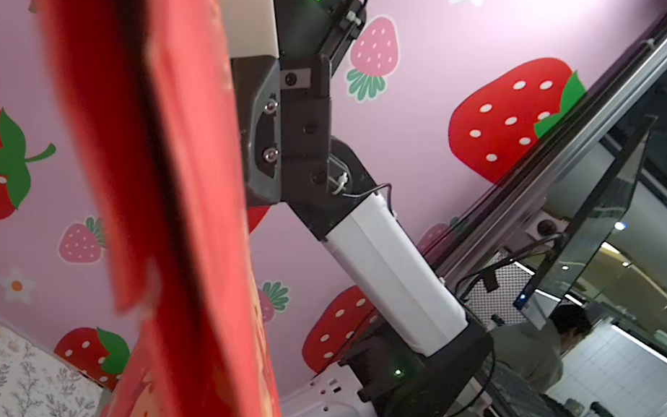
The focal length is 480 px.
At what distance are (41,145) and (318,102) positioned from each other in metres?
0.52

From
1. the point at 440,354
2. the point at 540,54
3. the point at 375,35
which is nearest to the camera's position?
the point at 440,354

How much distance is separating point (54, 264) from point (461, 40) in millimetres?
628

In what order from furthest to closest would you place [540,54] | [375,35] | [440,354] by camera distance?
[540,54], [375,35], [440,354]

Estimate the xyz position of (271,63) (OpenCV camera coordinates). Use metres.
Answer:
(-0.031, -0.063, 0.235)

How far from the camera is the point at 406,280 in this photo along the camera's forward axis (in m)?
0.43

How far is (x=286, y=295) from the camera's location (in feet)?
2.45

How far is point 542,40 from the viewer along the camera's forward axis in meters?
0.72

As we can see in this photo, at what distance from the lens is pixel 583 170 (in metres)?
0.81

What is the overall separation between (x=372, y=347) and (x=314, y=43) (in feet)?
0.99

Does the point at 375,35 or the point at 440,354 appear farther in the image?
the point at 375,35

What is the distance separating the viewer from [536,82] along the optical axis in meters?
0.74

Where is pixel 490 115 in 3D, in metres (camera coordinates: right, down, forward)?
(0.192, -0.109, 0.737)

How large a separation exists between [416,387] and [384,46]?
1.315 feet

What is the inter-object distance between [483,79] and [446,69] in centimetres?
5.0

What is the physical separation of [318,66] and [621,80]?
0.58 metres

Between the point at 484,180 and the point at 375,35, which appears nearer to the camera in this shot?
the point at 375,35

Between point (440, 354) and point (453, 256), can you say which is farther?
point (453, 256)

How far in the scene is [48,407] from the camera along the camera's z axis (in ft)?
1.79

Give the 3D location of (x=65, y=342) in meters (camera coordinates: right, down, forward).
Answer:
(-0.425, 0.199, 0.683)

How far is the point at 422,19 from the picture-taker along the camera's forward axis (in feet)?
2.24

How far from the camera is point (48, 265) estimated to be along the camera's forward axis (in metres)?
0.65

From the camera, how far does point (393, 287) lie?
1.407 ft
